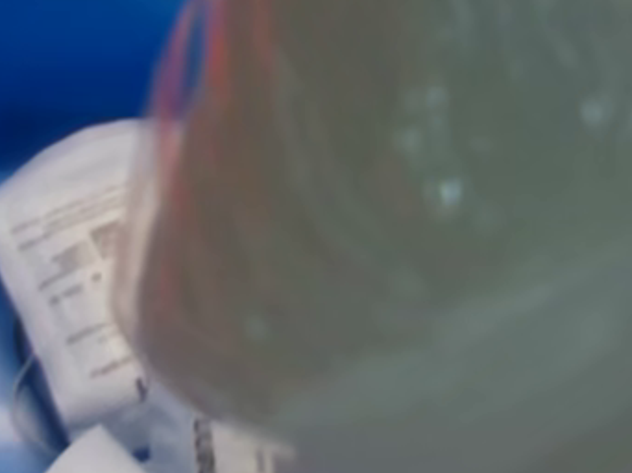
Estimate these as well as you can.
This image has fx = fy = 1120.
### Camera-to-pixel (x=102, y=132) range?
11.8 inches.

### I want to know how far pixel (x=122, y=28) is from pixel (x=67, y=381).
3.6 inches.

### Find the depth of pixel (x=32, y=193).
11.5 inches.

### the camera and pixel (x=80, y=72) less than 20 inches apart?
Yep.

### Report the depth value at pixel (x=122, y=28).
11.7 inches.

